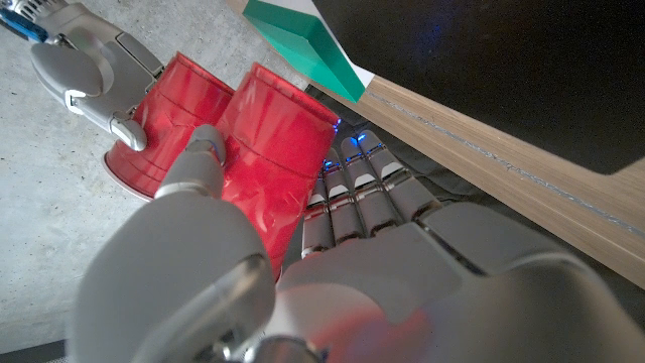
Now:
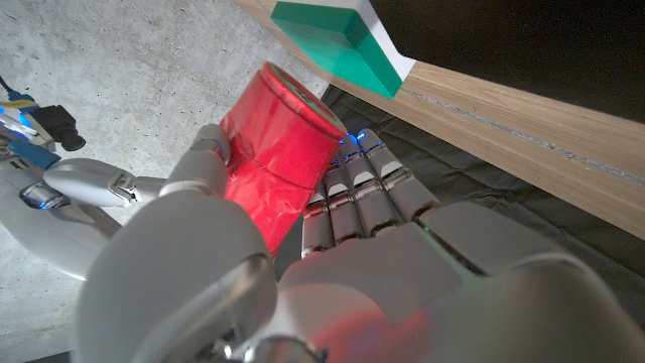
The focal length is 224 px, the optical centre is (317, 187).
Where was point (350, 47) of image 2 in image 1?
[314, 52]
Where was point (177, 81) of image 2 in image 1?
hidden
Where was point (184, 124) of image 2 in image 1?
hidden
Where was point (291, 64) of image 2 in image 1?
[271, 60]
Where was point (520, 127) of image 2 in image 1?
[469, 138]
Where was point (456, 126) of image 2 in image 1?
[420, 133]
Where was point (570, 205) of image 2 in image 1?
[514, 210]
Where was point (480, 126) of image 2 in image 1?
[439, 135]
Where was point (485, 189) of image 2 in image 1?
[445, 193]
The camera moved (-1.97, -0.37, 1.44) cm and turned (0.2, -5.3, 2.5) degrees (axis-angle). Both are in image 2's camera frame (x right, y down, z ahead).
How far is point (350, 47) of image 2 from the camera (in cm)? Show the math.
Same point in image 1: (314, 52)
Lens distortion: small, but non-square pixels can throw off triangulation
Depth by eye ≈ 21.8 cm
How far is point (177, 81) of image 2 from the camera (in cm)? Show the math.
Same point in image 1: hidden, so can't triangulate
Depth by eye ≈ 76.3 cm
